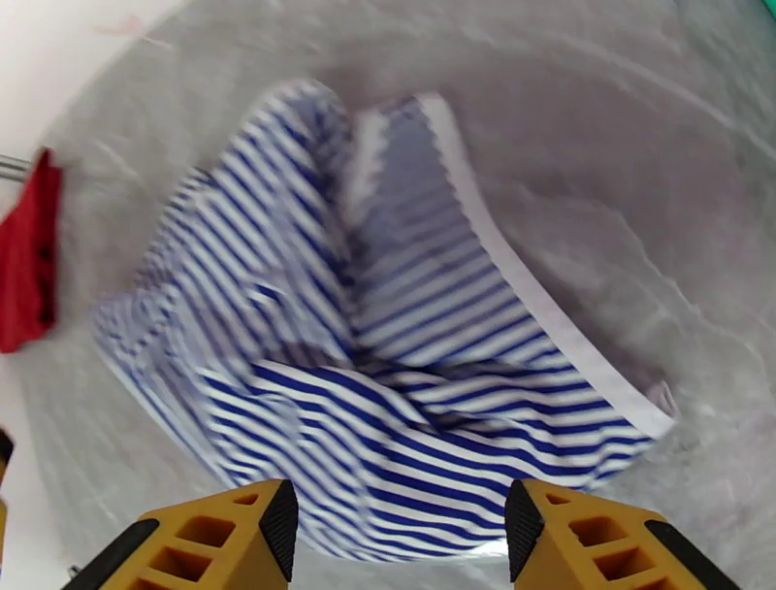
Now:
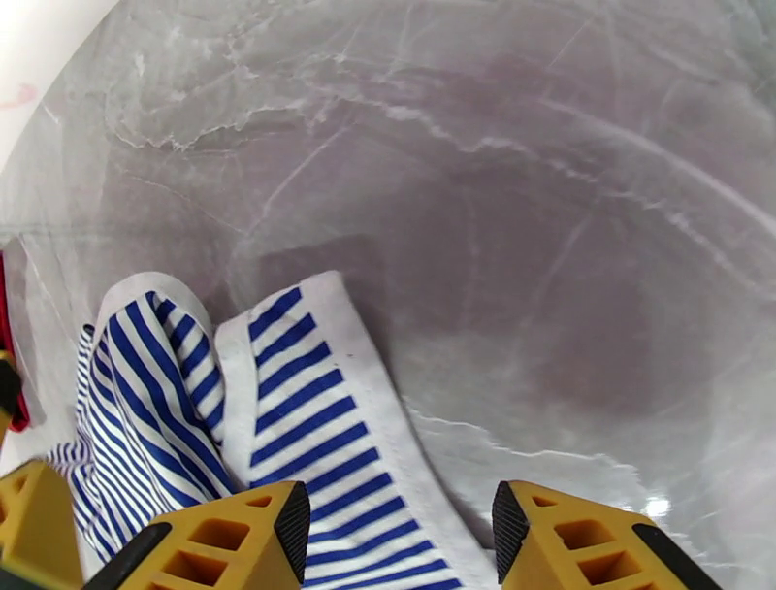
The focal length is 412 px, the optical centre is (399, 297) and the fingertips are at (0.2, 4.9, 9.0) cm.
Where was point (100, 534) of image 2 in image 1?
[157, 352]
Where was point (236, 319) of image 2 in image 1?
[370, 109]
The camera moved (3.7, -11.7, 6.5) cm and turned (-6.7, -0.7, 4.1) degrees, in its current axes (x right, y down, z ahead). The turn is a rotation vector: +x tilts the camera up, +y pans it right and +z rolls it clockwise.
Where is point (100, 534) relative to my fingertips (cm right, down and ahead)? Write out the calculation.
In image 1: (157, 352)
Lens distortion: too large to triangulate
Depth by eye ≈ 14.8 cm
Right of the camera ≈ -17.1 cm
Down from the camera ≈ 13.5 cm
Offset = (right, down, depth) - fingertips = (-17.1, 13.5, 14.8) - (0.2, 4.9, 9.0) = (-17.3, 8.6, 5.8) cm
Between the fingers? no
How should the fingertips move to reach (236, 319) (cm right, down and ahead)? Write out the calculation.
In image 1: (370, 109)
Lens distortion: too large to triangulate
Depth by eye ≈ 12.4 cm
Right of the camera ≈ -5.2 cm
Down from the camera ≈ 0.7 cm
Offset = (right, down, depth) - fingertips = (-5.2, 0.7, 12.4) - (0.2, 4.9, 9.0) = (-5.4, -4.2, 3.4) cm
Between the fingers? no
